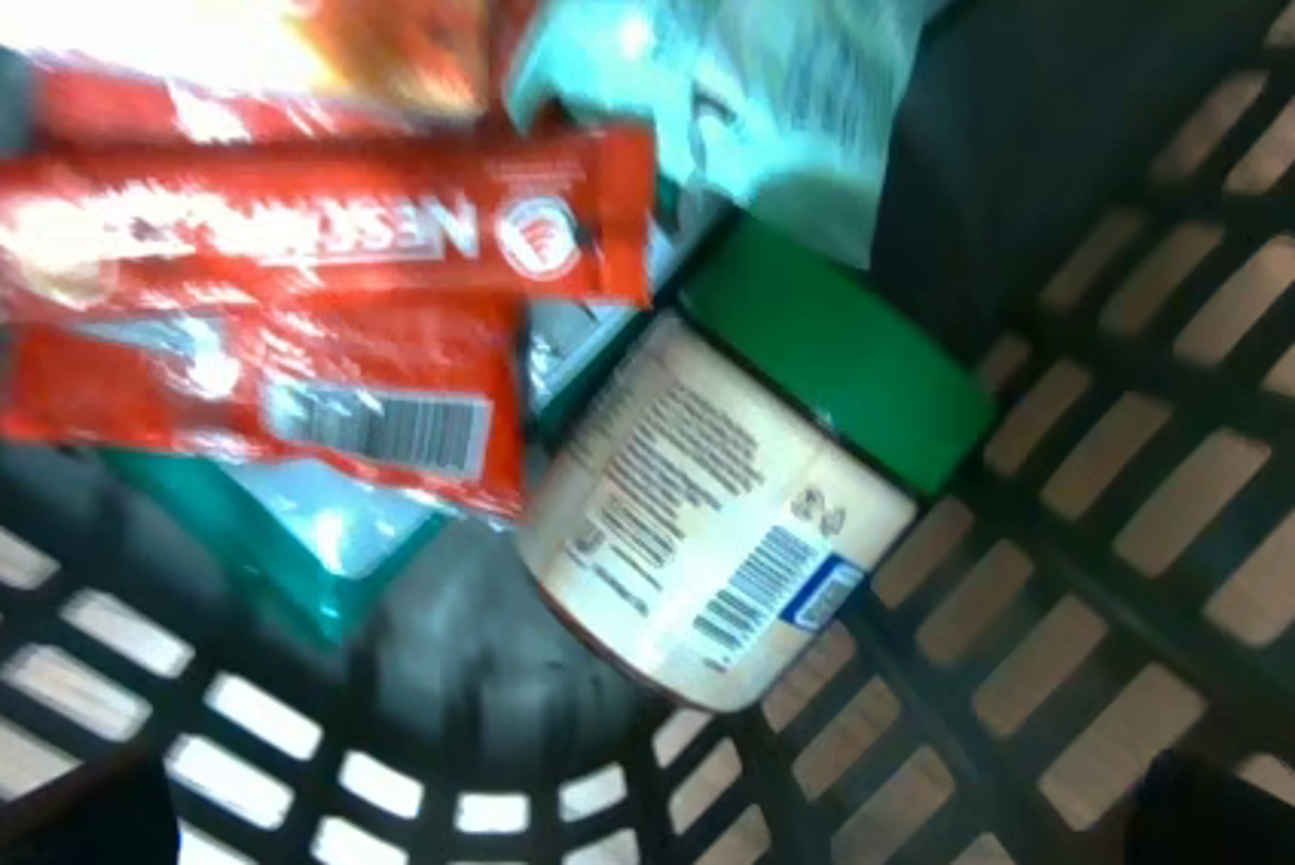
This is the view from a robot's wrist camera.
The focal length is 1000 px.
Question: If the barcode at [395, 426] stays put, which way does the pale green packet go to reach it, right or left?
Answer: left

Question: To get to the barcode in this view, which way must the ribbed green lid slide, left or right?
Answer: left

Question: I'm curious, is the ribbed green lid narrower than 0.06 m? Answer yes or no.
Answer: yes

